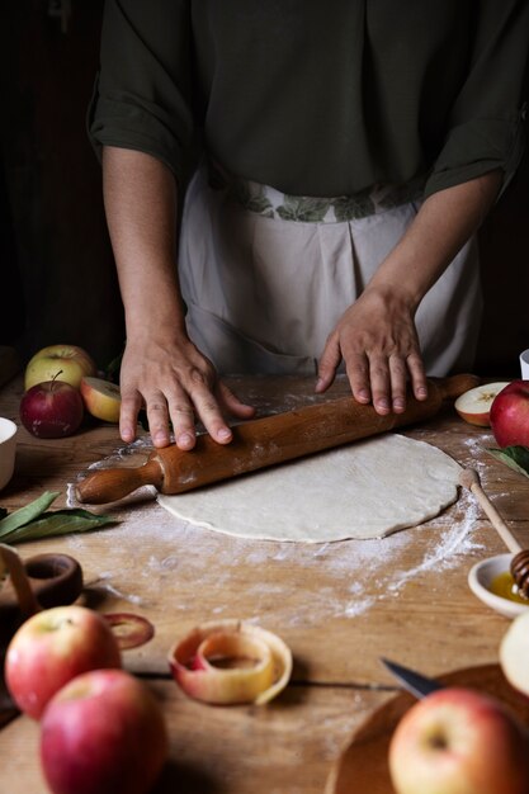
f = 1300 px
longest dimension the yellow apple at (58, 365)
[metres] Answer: approx. 0.078 metres
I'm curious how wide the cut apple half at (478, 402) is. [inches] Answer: approx. 2.3 inches
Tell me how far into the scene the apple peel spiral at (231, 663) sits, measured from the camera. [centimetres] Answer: approx. 100.2 centimetres
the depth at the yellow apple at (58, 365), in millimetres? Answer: approx. 1478 millimetres
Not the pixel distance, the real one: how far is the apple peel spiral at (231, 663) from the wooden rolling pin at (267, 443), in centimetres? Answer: approx. 34.8 centimetres
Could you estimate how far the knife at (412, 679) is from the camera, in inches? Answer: approx. 36.3 inches
